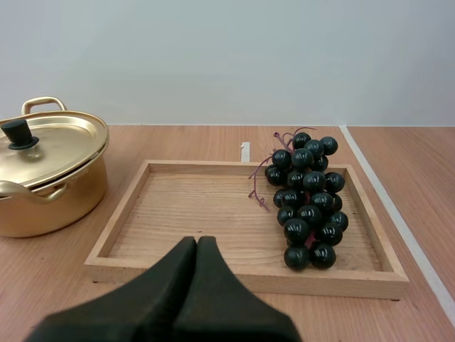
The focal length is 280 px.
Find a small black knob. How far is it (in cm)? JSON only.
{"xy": [16, 130], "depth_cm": 27.4}
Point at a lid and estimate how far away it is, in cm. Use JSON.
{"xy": [65, 139], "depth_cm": 30.7}
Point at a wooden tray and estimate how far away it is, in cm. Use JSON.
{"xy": [174, 199], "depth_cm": 31.6}
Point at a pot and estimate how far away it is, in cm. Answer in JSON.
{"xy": [52, 169], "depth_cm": 26.3}
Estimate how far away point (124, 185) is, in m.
0.35
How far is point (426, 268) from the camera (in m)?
0.24
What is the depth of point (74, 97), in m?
0.47
